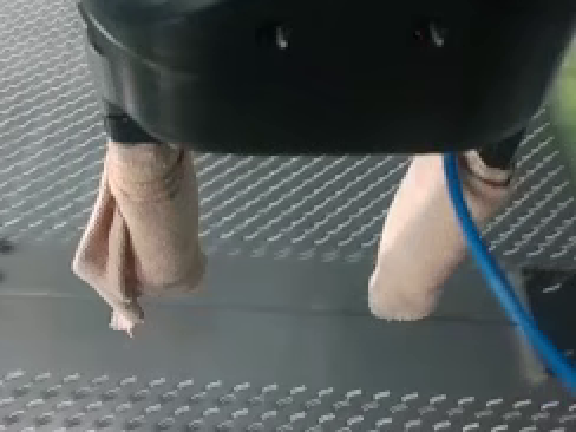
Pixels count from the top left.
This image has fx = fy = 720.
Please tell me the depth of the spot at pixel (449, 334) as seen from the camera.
approximately 55.3 centimetres
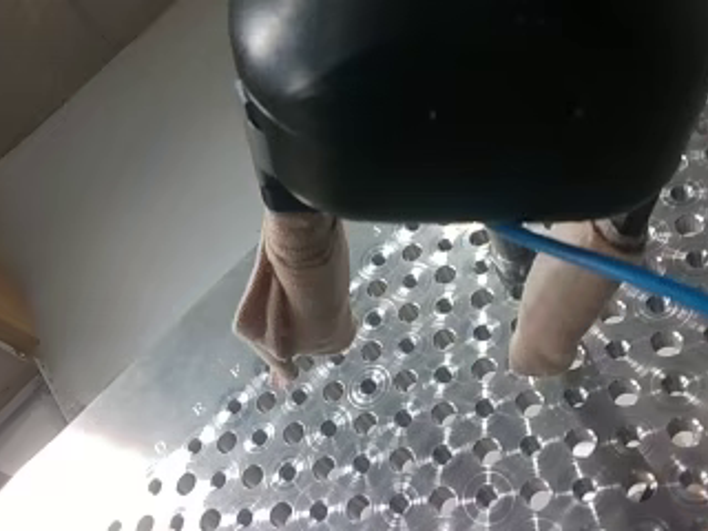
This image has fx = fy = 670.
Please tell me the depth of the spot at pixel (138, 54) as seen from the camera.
approximately 220.2 centimetres
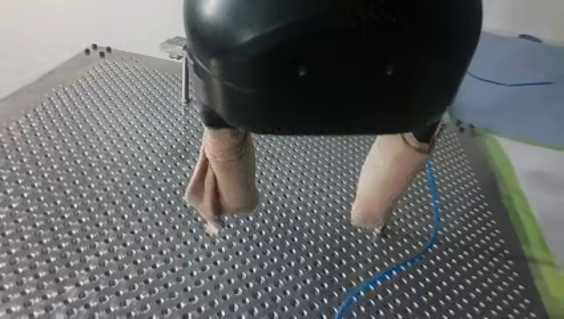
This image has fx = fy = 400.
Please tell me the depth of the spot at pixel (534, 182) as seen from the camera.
approximately 69.7 centimetres
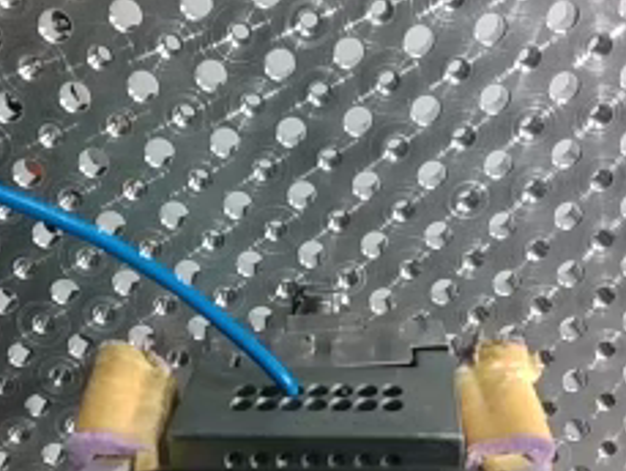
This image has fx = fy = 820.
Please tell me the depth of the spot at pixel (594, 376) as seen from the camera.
approximately 27.2 centimetres
